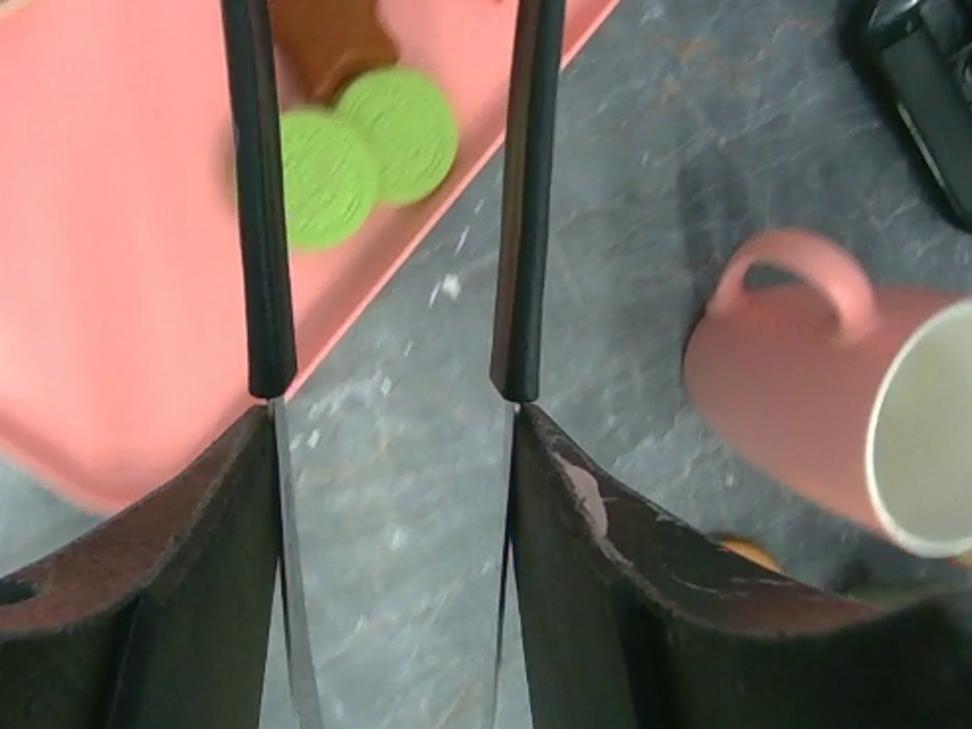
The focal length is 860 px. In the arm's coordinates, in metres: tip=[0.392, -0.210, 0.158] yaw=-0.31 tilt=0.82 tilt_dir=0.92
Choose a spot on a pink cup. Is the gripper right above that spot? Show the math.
Pink cup: pixel (877, 391)
Going straight down, the gripper lands at: (253, 322)
Gap right in the picture ≈ 0.164 m
Gap up in the picture ≈ -0.017 m
Picture right, in the arm's axes = (cos(yaw), sin(yaw)) = (cos(-0.31), sin(-0.31)) = (0.952, -0.305)
Picture up, in the arm's axes = (-sin(yaw), cos(yaw)) = (0.305, 0.952)
Move = gap right × picture right + gap up × picture up = 0.164 × (0.952, -0.305) + (-0.017) × (0.305, 0.952) = (0.151, -0.066) m
Goal = tip + move = (0.392, -0.210) + (0.151, -0.066) = (0.543, -0.276) m
Distance to move = √(0.151² + (-0.066)²) = 0.165 m
Lined up (within 0.02 m)? 0.165 ≥ 0.02, so no
